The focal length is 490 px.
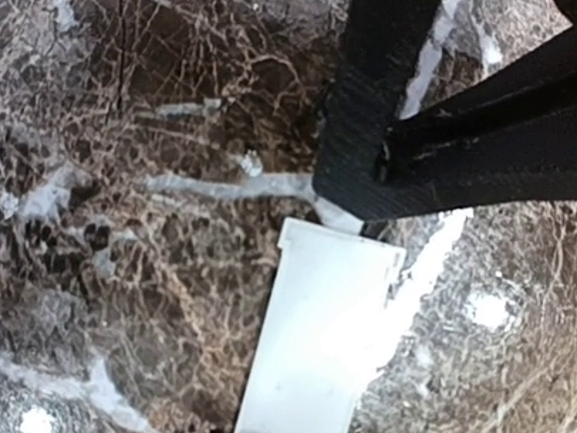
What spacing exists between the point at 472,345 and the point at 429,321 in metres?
0.013

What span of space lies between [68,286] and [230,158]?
4.5cm

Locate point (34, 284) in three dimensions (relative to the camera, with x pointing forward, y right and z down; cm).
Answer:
(9.5, -5.5, 1.5)

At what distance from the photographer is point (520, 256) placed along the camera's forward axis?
11.0cm

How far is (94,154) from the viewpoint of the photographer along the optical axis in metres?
0.099

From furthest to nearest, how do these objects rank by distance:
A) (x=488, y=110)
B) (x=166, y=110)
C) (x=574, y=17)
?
(x=166, y=110), (x=488, y=110), (x=574, y=17)

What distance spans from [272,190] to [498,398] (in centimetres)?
7.4

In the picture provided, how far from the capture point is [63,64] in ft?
0.329

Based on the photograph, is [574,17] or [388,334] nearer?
[574,17]

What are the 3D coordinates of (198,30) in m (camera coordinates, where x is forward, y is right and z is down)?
(0.105, -0.020, -0.043)

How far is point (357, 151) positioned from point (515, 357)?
0.226ft

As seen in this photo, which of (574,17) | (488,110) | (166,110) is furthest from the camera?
(166,110)

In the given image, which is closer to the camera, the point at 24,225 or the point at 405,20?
the point at 405,20

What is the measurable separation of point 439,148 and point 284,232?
37 millimetres

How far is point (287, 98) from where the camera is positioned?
0.106m

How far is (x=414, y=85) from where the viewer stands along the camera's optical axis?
11.1 cm

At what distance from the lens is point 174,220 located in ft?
0.329

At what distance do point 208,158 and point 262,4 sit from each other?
0.040m

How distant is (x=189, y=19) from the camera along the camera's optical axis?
0.346ft

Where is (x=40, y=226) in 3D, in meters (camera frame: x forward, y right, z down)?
(0.096, -0.054, 0.002)

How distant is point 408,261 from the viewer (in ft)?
0.349

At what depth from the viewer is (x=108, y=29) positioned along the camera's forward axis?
0.337 ft
